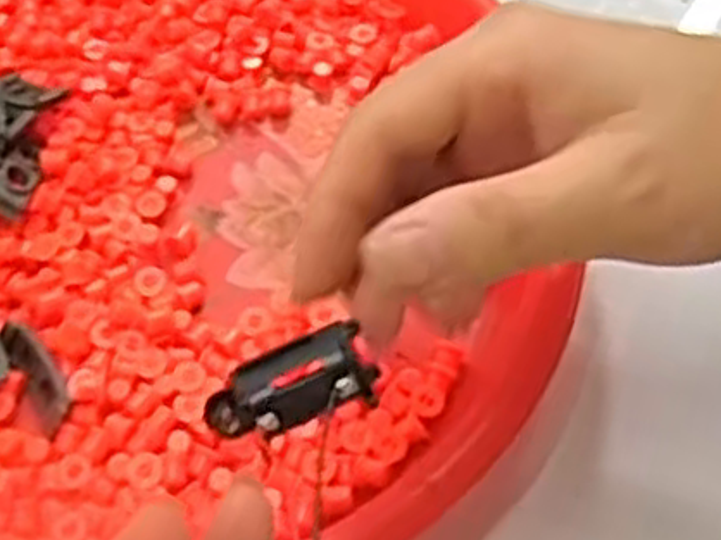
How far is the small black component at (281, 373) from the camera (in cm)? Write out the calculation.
Opposite edges: (204, 421), (373, 362)
Physical span ~ 3.6 cm
Span in the image = sqrt((373 - 204)**2 + (421 - 362)**2) = 179 px
Focal length ~ 1140 px
Depth = focal length * physical span / span in the image = 1140 * 3.6 / 179 = 22.9 cm
